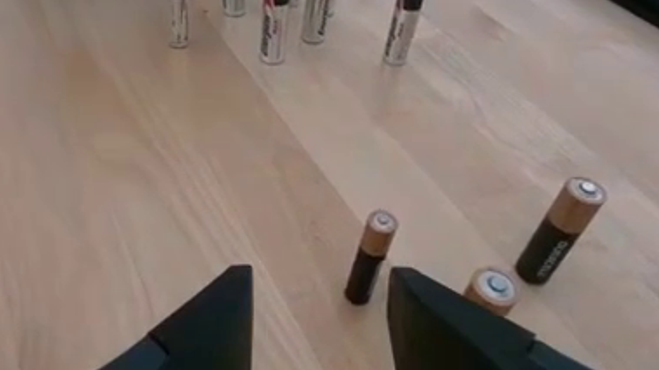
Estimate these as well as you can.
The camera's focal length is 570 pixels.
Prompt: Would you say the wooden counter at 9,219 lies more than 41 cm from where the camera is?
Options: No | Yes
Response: No

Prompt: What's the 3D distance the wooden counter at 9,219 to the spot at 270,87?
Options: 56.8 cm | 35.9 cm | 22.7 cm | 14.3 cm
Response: 14.3 cm

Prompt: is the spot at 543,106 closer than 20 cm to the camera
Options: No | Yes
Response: No

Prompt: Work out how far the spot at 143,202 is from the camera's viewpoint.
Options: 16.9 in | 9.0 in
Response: 9.0 in

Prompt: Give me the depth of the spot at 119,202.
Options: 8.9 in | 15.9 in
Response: 8.9 in

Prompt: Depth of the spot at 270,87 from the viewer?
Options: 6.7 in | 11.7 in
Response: 11.7 in

